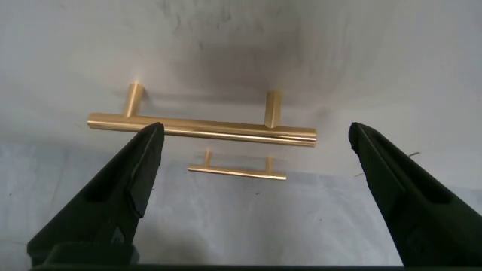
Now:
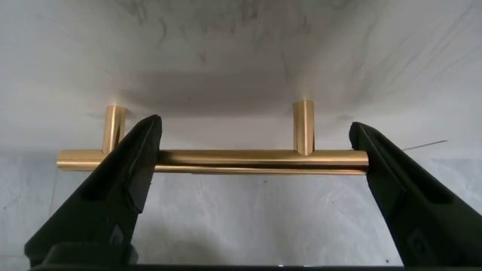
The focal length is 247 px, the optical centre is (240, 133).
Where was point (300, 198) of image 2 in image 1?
[289, 212]
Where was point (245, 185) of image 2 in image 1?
[238, 195]
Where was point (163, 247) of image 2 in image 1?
[153, 247]
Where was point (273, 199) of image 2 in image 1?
[263, 210]
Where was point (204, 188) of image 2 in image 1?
[199, 194]
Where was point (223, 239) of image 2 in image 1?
[212, 245]
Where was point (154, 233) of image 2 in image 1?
[146, 233]
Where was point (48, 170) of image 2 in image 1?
[57, 163]
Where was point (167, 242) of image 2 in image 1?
[158, 242]
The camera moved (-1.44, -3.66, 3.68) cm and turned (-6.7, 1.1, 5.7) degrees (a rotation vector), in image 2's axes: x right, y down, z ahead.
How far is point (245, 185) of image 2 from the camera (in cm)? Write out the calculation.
Match in image 1: (238, 195)
Lens distortion: small
Corrected for the turn = (238, 195) rotated by (6.7, -1.1, -5.7) degrees = (238, 165)
Disparity in y = 165 - 185 = -20 px
Pixels from centre = 165 - 133 = 32 px
Depth = (focal length * move down - pixels from centre * move ahead) / disparity = (247 * (-3.66) - 32 * 3.68) / (-20) = (-904.02 - 117.76) / (-20) = -1021.78 / (-20) = 51.1 cm
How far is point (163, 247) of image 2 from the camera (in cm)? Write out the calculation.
Match in image 1: (153, 247)
Lens distortion: small
Corrected for the turn = (153, 247) rotated by (6.7, -1.1, -5.7) degrees = (162, 222)
Disparity in y = 222 - 247 = -25 px
Pixels from centre = 222 - 133 = 89 px
Depth = (focal length * move down - pixels from centre * move ahead) / disparity = (247 * (-3.66) - 89 * 3.68) / (-25) = (-904.02 - 327.52) / (-25) = -1231.54 / (-25) = 49.3 cm
